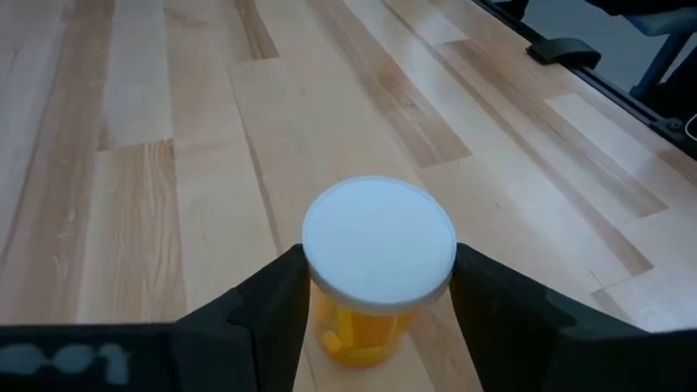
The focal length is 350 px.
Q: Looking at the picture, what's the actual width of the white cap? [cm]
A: Close to 4.2 cm.
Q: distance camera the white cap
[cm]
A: Somewhere near 9.8 cm.
